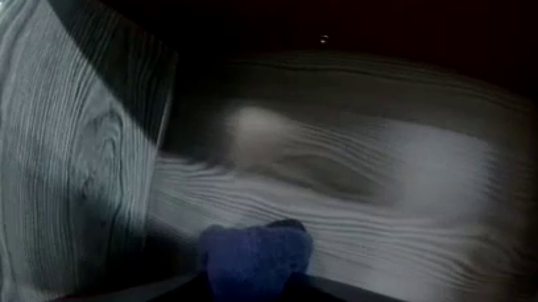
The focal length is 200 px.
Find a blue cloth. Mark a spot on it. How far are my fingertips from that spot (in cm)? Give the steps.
Where the fingertips would meet: pixel (241, 270), depth ≈ 10.7 cm
Blue cloth: pixel (257, 247), depth ≈ 7.5 cm
Ahead = object depth - fingertip depth = 7.5 - 10.7 = -3.2 cm
Right of the fingertips ≈ 0.8 cm
Down from the fingertips ≈ -2.5 cm
Total distance = √(ahead² + right² + down²) = √((-3.2)² + 0.8² + (-2.5)²) = 4.1 cm
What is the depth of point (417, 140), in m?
0.091
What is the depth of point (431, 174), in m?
0.088
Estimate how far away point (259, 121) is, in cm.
13.1
